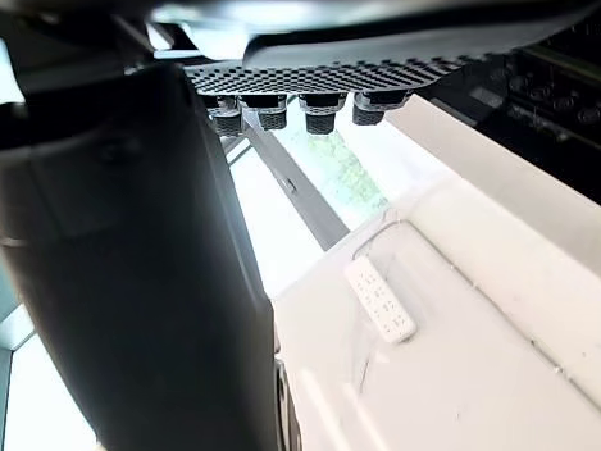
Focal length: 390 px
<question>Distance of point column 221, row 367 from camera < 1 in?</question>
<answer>no</answer>
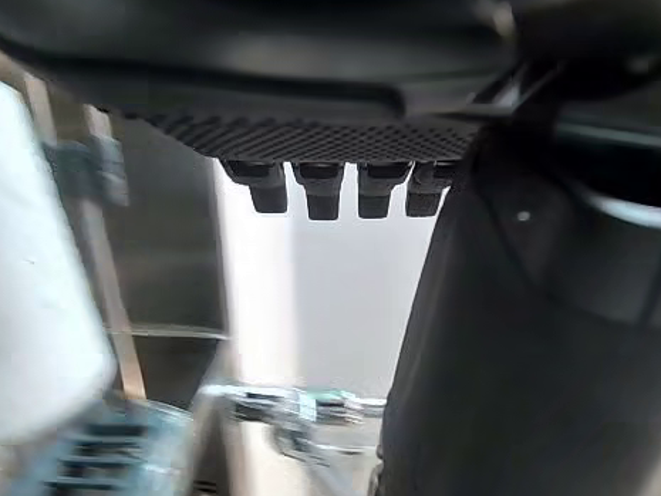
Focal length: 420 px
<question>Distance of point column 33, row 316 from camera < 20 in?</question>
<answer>yes</answer>
